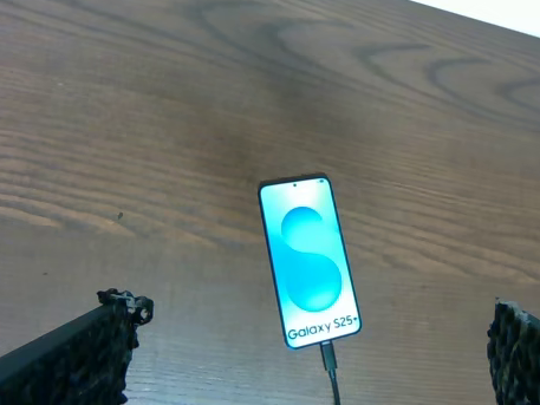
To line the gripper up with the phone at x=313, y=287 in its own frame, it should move 0.4 centimeters left and 17.2 centimeters down.
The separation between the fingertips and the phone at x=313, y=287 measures 28.0 centimeters.
